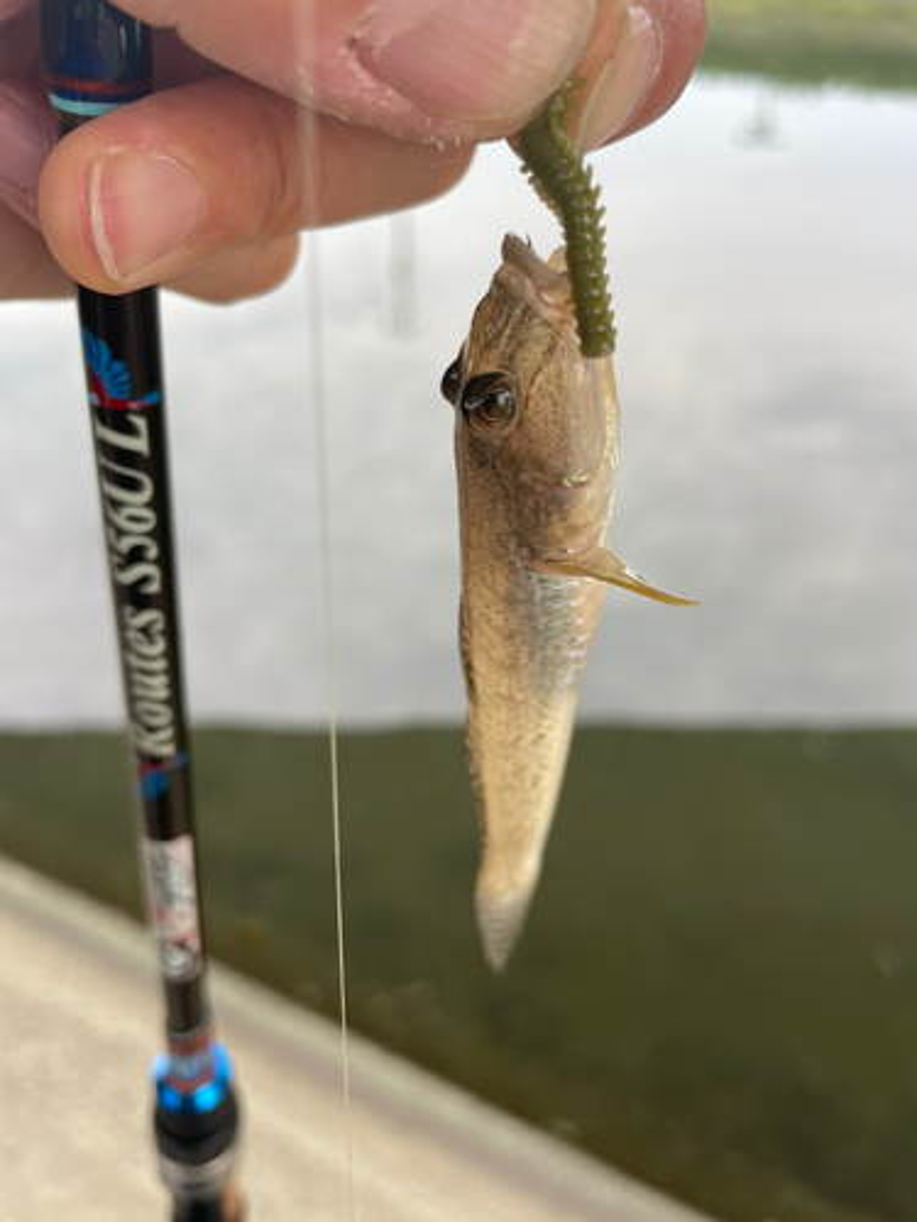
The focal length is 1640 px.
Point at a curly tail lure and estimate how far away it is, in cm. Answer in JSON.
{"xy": [573, 216], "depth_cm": 15.7}
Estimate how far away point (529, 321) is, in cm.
17.7
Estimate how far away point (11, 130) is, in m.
0.23
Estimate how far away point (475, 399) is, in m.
0.18
